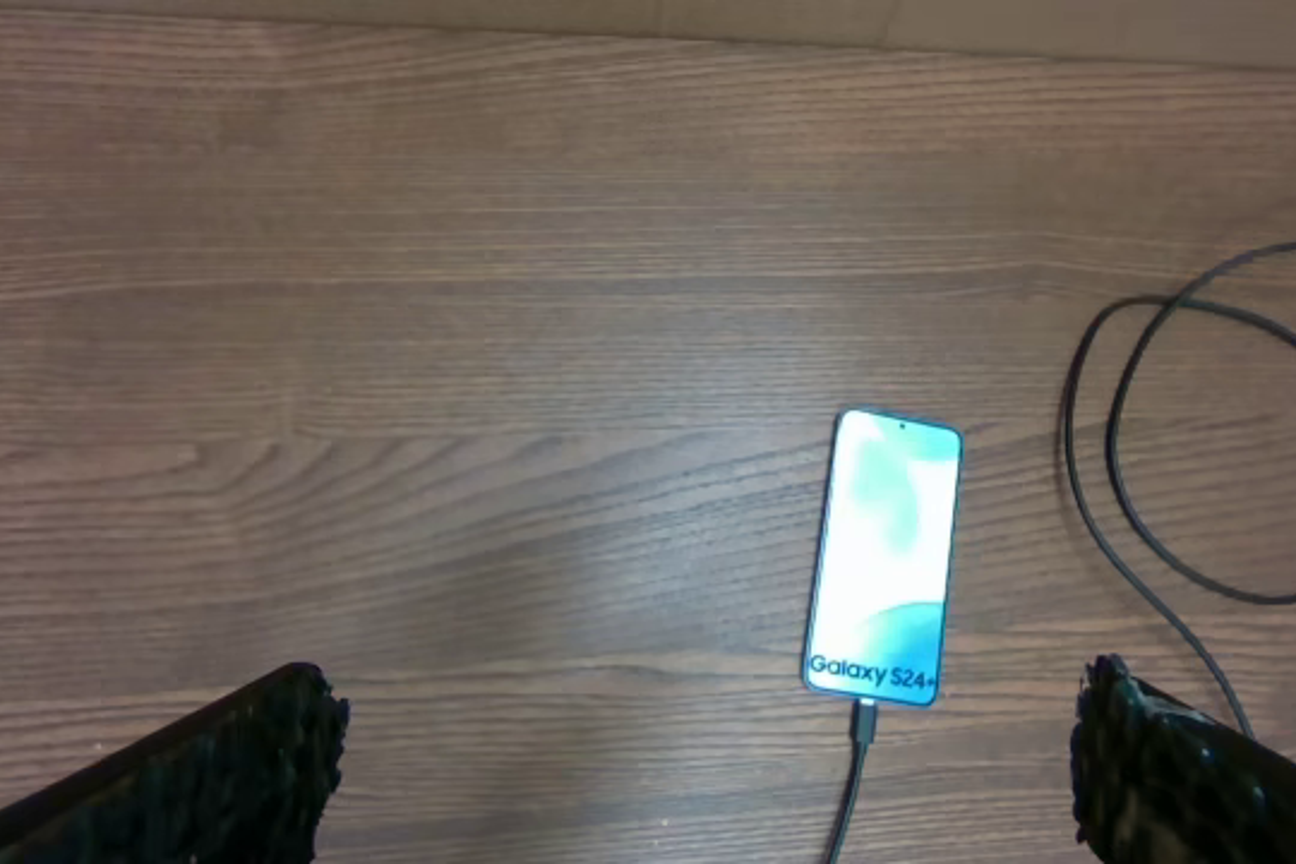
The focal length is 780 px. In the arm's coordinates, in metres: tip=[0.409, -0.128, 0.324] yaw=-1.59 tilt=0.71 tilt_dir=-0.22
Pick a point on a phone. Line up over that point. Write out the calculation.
Phone: pixel (894, 478)
Going straight down, the gripper lands at: (609, 638)
Gap right in the image ≈ 0.157 m
Gap up in the image ≈ 0.090 m
Image right, in the arm's axes = (cos(yaw), sin(yaw)) = (cos(-1.59), sin(-1.59)) = (-0.019, -1.000)
Image up, in the arm's axes = (-sin(yaw), cos(yaw)) = (1.000, -0.019)
Move = gap right × image right + gap up × image up = 0.157 × (-0.019, -1.000) + 0.090 × (1.000, -0.019) = (0.087, -0.159) m
New position = tip + move = (0.409, -0.128) + (0.087, -0.159) = (0.496, -0.287) m
Distance to move = √(0.087² + (-0.159)²) = 0.181 m
Lined up before the move (within 0.02 m)? 0.181 ≥ 0.02, so no
